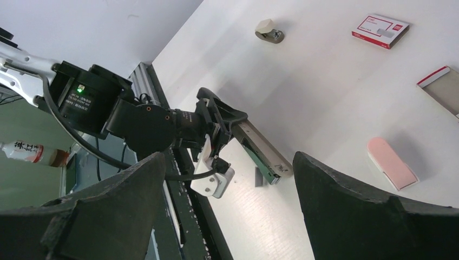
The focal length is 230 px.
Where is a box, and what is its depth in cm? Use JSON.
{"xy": [380, 30], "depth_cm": 35.7}
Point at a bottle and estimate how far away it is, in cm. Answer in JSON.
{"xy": [21, 151], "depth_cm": 87.5}
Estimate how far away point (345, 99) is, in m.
0.363
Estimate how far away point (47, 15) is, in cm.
67.2
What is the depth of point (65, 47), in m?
0.743
